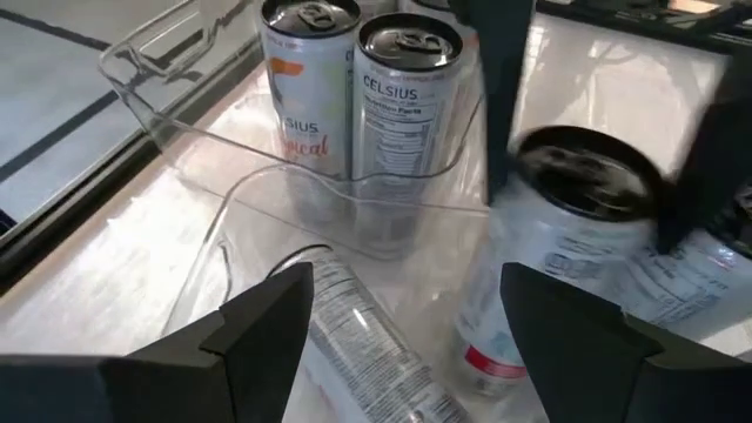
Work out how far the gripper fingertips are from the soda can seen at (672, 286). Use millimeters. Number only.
101
